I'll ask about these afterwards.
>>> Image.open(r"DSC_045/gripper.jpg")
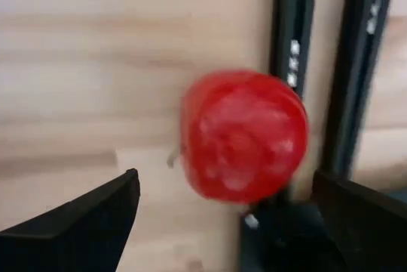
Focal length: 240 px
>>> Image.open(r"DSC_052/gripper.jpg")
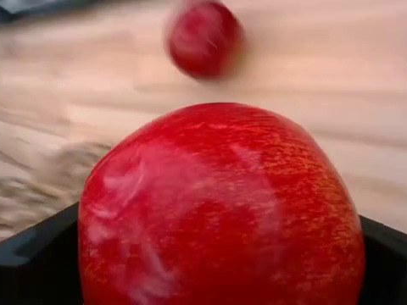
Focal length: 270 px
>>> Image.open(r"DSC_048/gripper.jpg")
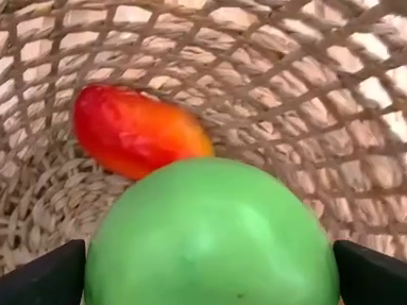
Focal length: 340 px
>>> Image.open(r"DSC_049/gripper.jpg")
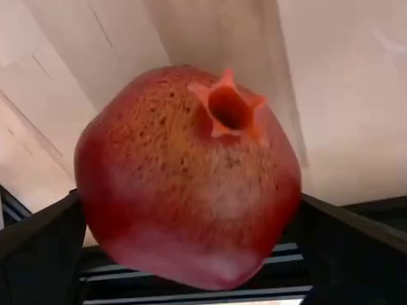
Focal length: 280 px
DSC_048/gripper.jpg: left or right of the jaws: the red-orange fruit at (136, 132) Left
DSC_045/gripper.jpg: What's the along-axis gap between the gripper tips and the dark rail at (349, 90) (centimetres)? Around 9 centimetres
